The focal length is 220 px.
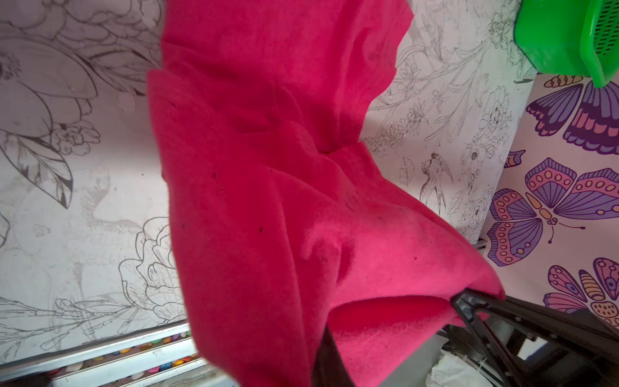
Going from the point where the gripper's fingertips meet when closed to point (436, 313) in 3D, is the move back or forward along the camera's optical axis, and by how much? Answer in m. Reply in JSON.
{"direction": "forward", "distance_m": 0.055}

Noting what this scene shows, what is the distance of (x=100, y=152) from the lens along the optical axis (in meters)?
0.149

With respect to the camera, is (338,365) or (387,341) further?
(387,341)

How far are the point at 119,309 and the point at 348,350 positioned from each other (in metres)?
0.190

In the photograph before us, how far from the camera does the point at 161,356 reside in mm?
211

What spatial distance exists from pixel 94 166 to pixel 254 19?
150 millimetres

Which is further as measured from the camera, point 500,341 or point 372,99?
point 372,99

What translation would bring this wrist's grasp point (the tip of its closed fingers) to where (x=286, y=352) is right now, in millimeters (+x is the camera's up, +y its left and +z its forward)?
(3, 4, -28)

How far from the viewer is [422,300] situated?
0.152 metres

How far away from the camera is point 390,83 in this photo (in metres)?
0.263

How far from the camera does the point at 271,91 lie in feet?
0.594

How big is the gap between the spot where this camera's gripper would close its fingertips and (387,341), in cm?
6.9

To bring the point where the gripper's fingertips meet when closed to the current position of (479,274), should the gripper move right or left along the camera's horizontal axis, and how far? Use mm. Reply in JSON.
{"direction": "right", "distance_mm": 127}

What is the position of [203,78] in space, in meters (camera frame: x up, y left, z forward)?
(0.074, 0.068, 0.154)

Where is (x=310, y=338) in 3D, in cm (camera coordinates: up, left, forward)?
(-4.7, -0.4, 7.2)

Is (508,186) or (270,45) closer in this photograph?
(270,45)

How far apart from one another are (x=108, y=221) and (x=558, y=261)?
79.3cm

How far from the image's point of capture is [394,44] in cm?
23.4

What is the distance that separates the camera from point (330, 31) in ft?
0.632

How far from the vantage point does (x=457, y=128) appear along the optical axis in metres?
0.365

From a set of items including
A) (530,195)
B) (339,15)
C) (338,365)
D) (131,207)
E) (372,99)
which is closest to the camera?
(338,365)

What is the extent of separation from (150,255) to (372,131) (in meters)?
0.260

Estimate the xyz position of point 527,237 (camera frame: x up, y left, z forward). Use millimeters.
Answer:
(-108, -548, 521)

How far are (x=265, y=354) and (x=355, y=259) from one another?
6.3cm

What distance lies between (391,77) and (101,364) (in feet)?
1.255

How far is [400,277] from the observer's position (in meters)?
0.131

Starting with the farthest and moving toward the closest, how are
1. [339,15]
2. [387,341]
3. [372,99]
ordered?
1. [372,99]
2. [339,15]
3. [387,341]
